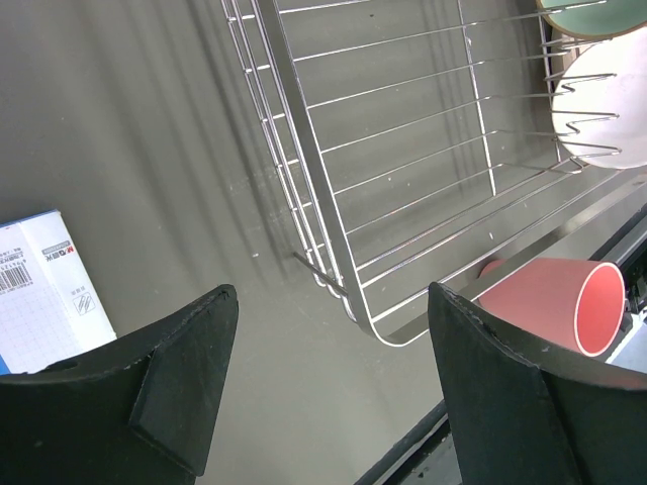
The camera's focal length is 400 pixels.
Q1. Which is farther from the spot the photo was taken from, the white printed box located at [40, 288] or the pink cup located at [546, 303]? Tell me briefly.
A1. The pink cup, I'd say.

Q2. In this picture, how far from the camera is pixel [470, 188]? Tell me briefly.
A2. Depth: 376 millimeters.

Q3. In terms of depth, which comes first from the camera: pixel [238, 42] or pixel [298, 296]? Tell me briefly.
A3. Pixel [238, 42] is the nearer one.

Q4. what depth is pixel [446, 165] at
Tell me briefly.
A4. Depth: 358 millimeters.

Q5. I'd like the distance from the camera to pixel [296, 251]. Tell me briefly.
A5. It's about 292 millimeters away.

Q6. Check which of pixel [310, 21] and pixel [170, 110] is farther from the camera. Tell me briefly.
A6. I'd go with pixel [310, 21].

